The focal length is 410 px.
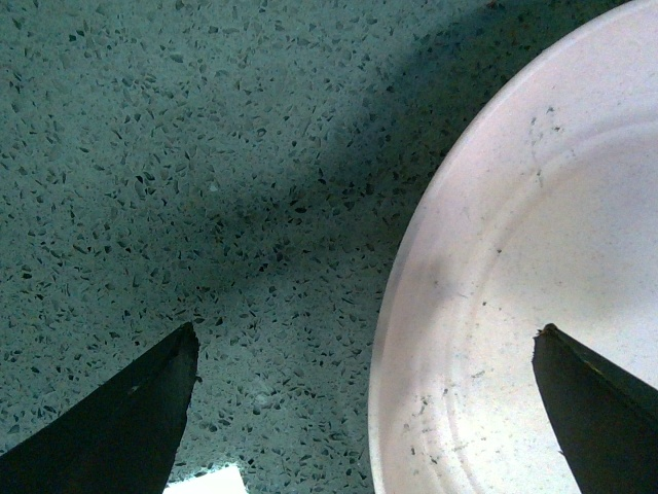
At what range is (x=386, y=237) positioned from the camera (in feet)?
0.43

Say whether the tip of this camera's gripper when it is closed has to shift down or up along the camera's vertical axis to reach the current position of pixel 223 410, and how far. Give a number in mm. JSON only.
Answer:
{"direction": "down", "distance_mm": 28}

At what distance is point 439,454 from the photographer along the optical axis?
128 mm

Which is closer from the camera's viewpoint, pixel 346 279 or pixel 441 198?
pixel 441 198

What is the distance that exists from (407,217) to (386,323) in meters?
0.04

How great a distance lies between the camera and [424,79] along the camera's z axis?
131 mm

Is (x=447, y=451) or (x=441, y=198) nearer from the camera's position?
(x=441, y=198)

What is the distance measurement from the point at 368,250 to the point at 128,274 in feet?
0.24

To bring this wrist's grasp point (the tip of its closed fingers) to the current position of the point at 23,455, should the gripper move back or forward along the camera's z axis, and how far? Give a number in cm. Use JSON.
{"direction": "back", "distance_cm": 4.2}

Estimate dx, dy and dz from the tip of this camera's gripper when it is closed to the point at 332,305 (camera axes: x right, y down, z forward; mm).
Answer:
(-8, -5, 28)

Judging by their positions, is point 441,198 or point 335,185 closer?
point 441,198

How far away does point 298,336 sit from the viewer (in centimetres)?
12.9

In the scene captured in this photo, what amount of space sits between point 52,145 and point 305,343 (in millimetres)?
97

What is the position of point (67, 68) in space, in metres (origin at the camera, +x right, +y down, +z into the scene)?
(-0.078, -0.055, 0.121)

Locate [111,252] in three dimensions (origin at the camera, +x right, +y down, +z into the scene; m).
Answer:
(-0.066, 0.000, 0.124)

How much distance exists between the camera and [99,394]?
0.239 feet

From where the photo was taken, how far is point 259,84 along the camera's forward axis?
12.6 centimetres

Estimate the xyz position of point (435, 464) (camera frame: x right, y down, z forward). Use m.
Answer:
(0.033, 0.066, 0.127)

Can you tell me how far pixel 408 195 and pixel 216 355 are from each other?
0.08m

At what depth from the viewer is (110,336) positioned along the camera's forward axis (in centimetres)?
12.5

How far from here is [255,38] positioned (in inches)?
4.96

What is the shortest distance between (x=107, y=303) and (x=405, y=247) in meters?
0.09

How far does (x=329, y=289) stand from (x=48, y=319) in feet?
0.28

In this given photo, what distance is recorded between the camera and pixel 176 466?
0.417 ft

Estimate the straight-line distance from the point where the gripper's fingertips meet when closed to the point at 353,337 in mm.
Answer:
30
